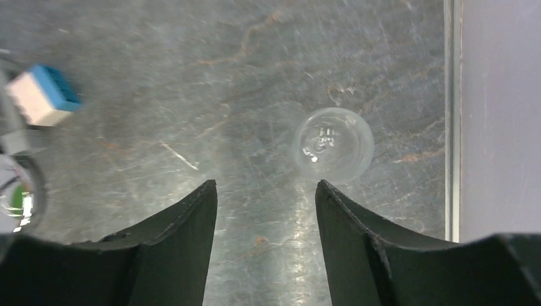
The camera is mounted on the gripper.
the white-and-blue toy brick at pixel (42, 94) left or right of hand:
Left.
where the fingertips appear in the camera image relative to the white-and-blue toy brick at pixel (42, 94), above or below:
Below.
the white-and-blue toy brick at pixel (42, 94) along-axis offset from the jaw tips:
219mm.
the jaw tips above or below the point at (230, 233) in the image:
Above.
